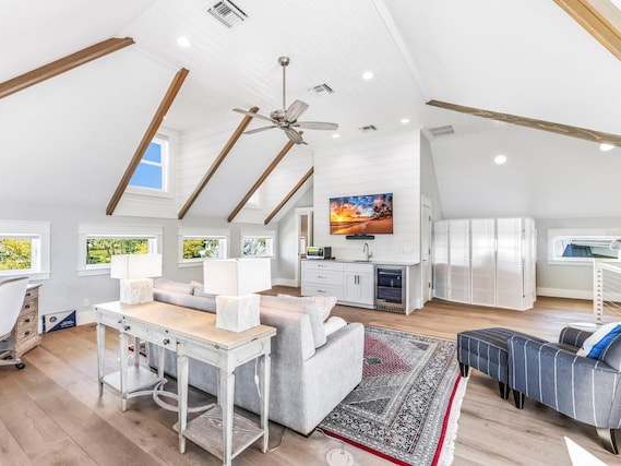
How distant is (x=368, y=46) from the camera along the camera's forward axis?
132 inches

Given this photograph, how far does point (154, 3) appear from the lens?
2.74 metres

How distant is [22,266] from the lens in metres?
4.16

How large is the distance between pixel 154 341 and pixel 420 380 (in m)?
2.46

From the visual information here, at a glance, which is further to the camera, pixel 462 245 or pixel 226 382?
pixel 462 245

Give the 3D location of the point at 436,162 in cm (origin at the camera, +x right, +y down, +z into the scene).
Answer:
(272, -155, 667)

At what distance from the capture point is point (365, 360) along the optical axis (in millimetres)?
3415

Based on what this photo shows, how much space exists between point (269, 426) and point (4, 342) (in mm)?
3357

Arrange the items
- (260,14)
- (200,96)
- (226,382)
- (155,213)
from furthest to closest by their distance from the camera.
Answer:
1. (155,213)
2. (200,96)
3. (260,14)
4. (226,382)

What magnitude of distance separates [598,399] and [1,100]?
18.9 ft

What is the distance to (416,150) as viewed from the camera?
5729mm

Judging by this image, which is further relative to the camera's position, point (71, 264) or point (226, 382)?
point (71, 264)

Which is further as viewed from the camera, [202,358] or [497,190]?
[497,190]

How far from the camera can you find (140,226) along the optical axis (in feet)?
17.8

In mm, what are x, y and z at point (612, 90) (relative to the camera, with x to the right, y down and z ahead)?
(2314, -1098, 2407)

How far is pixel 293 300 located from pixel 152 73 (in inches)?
134

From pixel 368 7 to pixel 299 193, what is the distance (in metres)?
5.51

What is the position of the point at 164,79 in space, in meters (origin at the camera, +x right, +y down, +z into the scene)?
(-1.90, -1.99, 3.80)

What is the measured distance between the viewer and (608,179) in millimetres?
5795

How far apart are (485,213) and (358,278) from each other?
3550 millimetres

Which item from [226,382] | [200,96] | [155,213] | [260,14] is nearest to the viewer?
[226,382]

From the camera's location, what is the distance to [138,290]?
2743 millimetres

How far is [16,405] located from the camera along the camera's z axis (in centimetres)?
240
